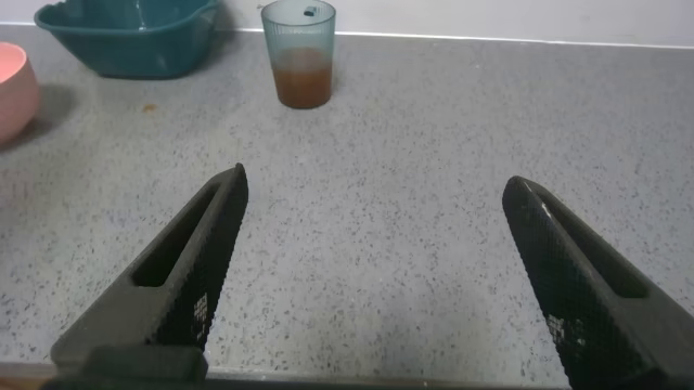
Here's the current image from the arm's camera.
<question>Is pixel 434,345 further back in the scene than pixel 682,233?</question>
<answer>No</answer>
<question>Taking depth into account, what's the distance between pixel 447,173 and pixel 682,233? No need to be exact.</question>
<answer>22 cm</answer>
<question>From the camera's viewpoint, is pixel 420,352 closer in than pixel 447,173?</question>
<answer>Yes</answer>
